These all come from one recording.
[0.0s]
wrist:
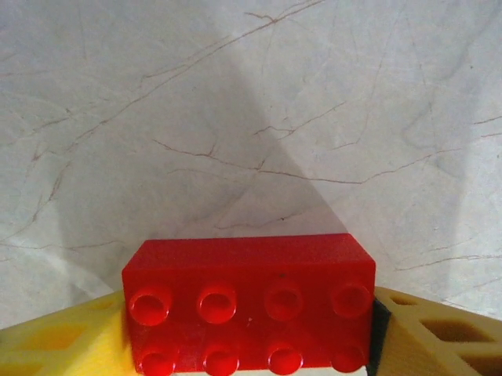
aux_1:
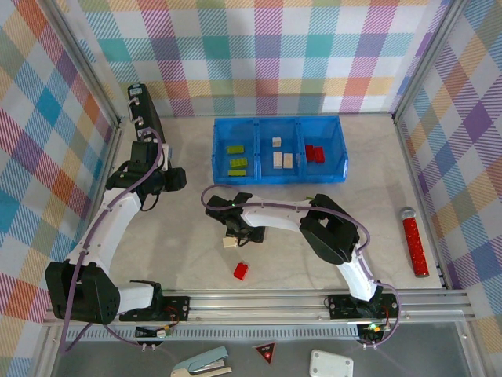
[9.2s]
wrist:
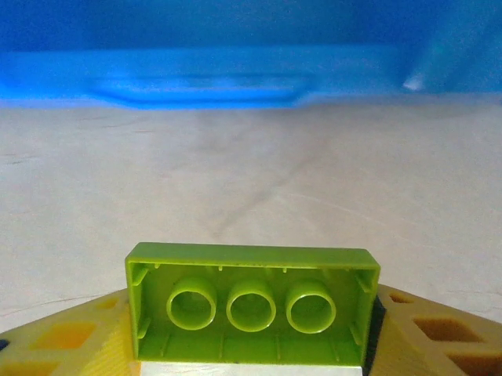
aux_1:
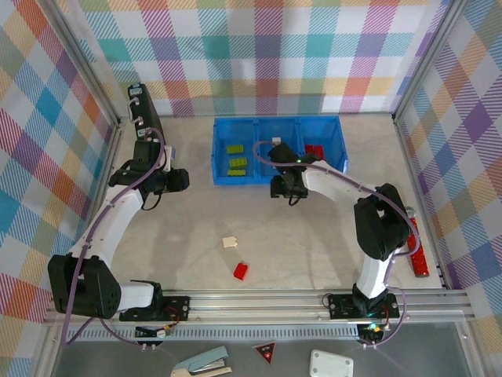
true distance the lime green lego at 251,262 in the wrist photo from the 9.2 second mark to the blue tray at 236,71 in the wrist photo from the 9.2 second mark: 6.0 centimetres
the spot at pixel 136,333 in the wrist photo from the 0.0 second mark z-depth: 7.8 centimetres
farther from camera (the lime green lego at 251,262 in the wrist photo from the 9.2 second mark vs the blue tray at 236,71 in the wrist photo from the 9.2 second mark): the blue tray
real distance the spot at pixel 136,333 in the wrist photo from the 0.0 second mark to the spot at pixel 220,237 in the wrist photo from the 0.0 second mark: 3.4 centimetres
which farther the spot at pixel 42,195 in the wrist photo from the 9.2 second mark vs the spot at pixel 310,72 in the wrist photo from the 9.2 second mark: the spot at pixel 42,195 in the wrist photo from the 9.2 second mark
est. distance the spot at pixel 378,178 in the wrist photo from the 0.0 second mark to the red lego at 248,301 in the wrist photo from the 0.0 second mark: 5.2 centimetres
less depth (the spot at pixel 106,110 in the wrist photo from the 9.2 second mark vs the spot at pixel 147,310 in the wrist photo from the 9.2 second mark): the spot at pixel 147,310 in the wrist photo from the 9.2 second mark
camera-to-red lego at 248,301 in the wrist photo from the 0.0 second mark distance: 7.6 centimetres
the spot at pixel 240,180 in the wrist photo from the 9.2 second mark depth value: 15.8 centimetres
